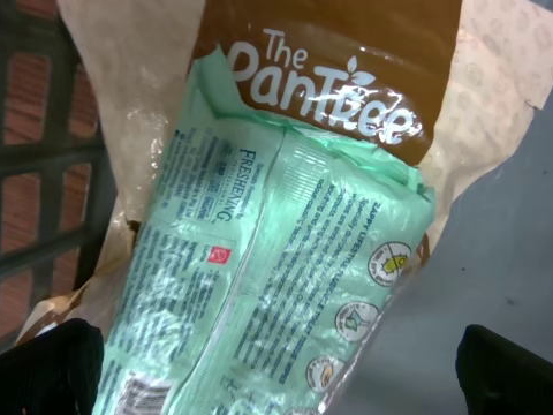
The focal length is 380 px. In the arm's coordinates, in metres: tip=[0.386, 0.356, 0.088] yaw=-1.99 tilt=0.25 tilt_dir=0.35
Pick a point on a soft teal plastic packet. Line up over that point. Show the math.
Soft teal plastic packet: pixel (280, 238)
Going straight down, the gripper lands at: (278, 317)
Error right in the picture ≈ 0.000 m
Error up in the picture ≈ 0.024 m
Picture right, in the arm's axes = (cos(yaw), sin(yaw)) = (cos(-1.99), sin(-1.99)) = (-0.407, -0.913)
Picture up, in the arm's axes = (-sin(yaw), cos(yaw)) = (0.913, -0.407)
Move = error right · picture right + error up · picture up = 0.000 · (-0.407, -0.913) + 0.024 · (0.913, -0.407) = (0.022, -0.010) m
New position = tip + move = (0.386, 0.356) + (0.022, -0.010) = (0.408, 0.346) m
Length of the move = √(0.022² + (-0.010)²) = 0.024 m
Lined up already (within 0.02 m)? 0.024 ≥ 0.02, so no
